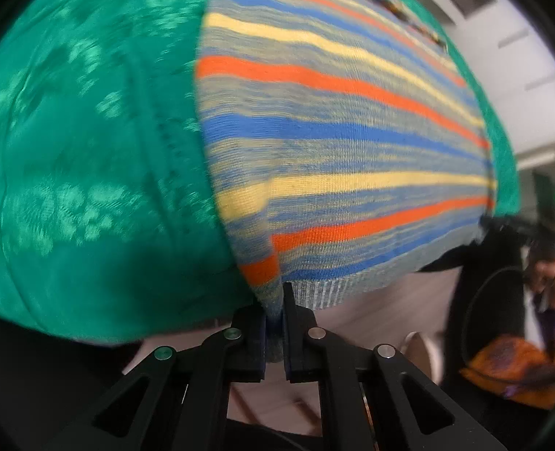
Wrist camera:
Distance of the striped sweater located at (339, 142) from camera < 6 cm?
no
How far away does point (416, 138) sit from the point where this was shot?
roughly 12.5 cm
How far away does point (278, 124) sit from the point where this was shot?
roughly 8.9 cm
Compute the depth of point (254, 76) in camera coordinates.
roughly 7.9 cm
